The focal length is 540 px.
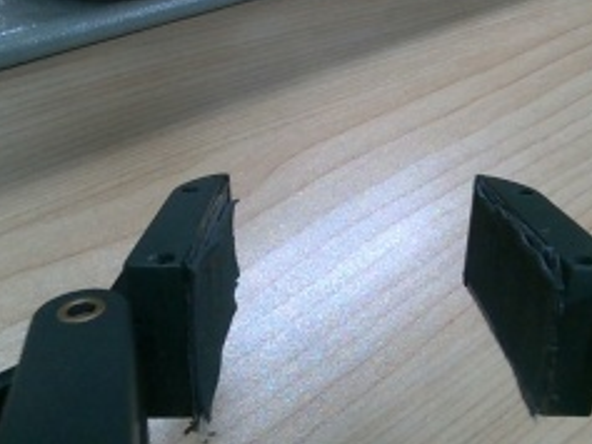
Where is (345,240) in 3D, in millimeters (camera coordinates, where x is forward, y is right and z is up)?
(161, 15, -6)

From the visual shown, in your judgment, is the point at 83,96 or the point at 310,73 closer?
the point at 83,96

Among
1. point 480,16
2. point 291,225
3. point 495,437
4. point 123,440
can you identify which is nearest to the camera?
point 123,440

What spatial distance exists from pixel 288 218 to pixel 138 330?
0.09 m

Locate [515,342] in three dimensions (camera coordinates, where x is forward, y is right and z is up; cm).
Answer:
(9.1, 3.8, -2.1)

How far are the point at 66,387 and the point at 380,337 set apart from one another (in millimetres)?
99

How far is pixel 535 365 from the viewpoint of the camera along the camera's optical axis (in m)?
0.08

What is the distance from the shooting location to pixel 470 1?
0.24 meters

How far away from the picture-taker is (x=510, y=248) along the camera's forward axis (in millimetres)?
92

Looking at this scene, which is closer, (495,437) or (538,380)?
(538,380)

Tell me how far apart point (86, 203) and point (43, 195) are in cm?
1.1

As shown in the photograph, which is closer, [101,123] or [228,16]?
[101,123]

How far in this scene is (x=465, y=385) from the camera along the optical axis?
14.3cm

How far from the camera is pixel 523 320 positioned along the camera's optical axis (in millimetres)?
88

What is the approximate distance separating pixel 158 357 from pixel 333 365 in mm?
68

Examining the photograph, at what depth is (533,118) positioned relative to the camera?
0.20 meters

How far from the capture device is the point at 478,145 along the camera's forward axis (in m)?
0.19

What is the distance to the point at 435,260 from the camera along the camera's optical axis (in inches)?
6.38

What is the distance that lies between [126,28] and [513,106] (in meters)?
0.14

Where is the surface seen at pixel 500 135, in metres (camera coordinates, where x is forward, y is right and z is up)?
(0.195, 0.075, 0.032)

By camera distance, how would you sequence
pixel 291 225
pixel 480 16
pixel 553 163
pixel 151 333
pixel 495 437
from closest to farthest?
pixel 151 333 < pixel 495 437 < pixel 291 225 < pixel 553 163 < pixel 480 16

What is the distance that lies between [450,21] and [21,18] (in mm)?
163

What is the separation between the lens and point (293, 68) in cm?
19.5
